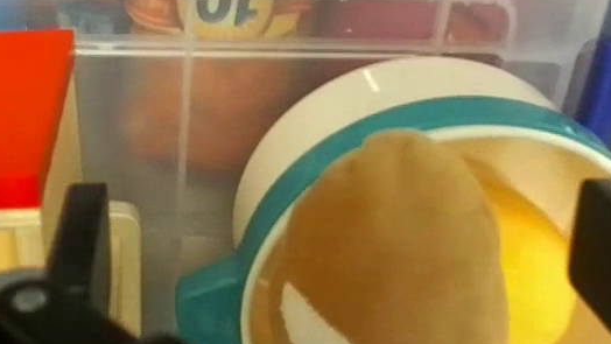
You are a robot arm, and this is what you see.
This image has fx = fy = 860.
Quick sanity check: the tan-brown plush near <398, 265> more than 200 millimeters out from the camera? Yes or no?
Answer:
yes
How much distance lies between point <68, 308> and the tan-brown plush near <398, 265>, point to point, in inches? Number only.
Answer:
5.6
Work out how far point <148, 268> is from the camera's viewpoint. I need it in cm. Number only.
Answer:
31.5
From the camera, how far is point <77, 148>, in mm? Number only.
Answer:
265
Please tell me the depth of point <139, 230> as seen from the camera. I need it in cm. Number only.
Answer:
30.0
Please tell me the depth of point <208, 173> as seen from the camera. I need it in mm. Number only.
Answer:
299
